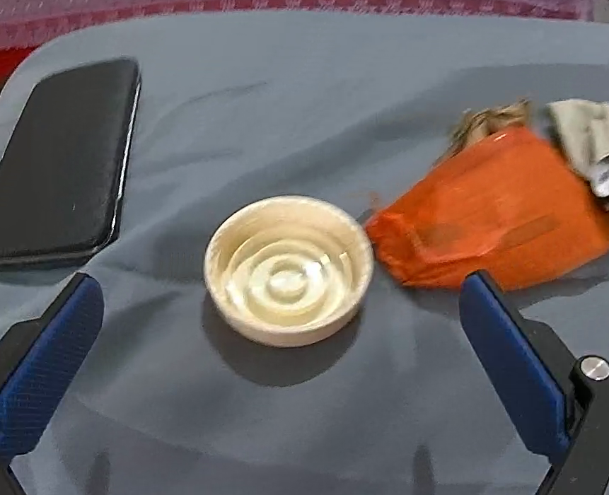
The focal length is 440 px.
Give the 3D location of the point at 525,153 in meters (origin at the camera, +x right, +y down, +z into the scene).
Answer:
(0.091, -0.034, 0.159)

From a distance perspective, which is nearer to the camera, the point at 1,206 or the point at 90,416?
the point at 90,416

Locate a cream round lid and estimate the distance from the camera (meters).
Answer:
[290,270], 0.166 meters

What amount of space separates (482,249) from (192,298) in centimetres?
11.2

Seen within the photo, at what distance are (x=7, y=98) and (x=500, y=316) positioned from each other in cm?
34.1

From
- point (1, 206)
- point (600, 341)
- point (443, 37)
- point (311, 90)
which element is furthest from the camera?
point (443, 37)

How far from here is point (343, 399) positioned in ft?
0.476

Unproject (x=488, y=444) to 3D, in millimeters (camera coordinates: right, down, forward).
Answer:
(62, 71, 130)

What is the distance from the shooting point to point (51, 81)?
0.240 m

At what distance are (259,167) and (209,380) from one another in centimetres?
10.0

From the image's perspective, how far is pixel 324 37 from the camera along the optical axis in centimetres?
27.8

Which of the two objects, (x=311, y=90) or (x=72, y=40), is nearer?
(x=311, y=90)

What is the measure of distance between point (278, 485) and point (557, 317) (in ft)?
0.400

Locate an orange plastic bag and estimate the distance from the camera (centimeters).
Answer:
(490, 221), 15.6 centimeters

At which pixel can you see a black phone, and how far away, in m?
(59,162), 0.198 m

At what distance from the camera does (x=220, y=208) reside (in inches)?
7.37

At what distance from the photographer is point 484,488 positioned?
0.397 ft

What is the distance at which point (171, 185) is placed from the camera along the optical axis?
20.0 centimetres

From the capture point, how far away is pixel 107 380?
14.6 centimetres

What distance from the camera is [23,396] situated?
0.222ft
